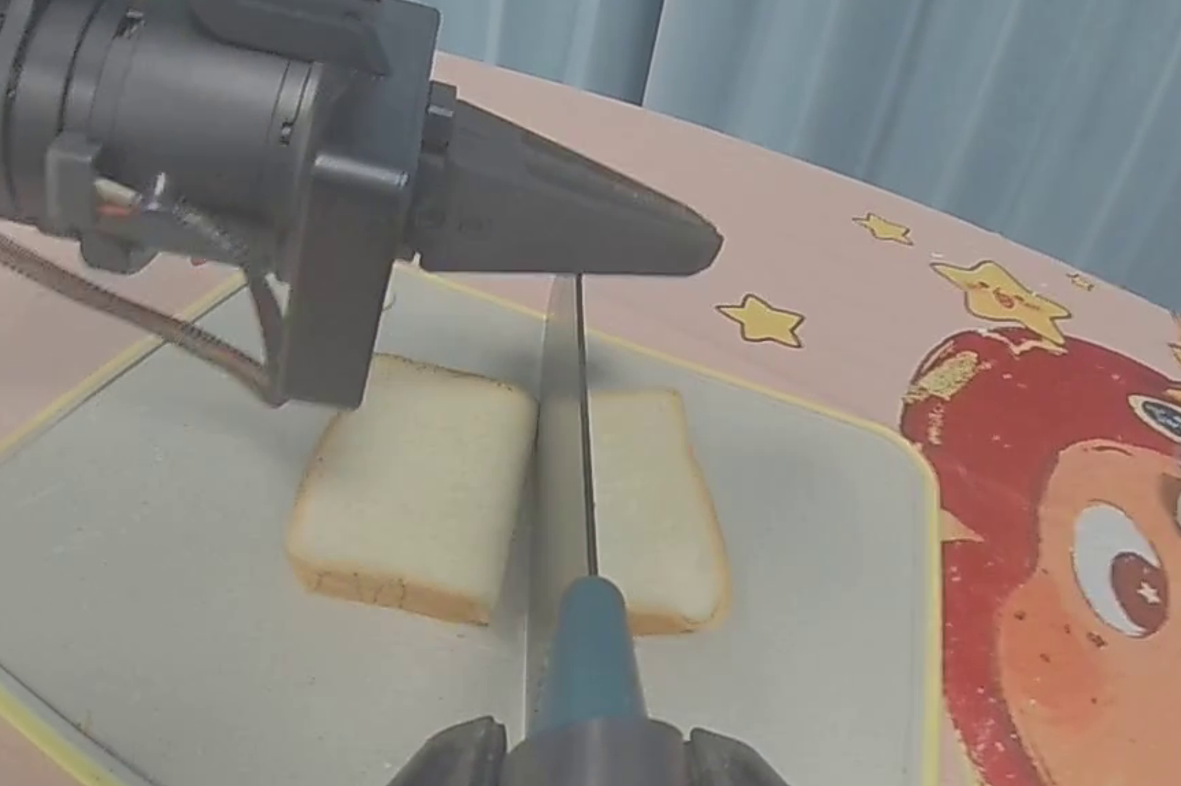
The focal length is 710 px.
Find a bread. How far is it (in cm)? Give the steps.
Position in the image: (413, 489)
Edge pixels: (310, 464), (519, 512)
Apparent size = √((519 − 310)² + (512 − 464)²) = 214 px
Real size ≈ 5.4 cm
Distance = focal length × real size ÷ apparent size = 710 × 5.4 ÷ 214 = 17.9 cm
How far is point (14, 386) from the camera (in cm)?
18.9
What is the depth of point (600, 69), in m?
0.981
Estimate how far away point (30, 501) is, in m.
0.158
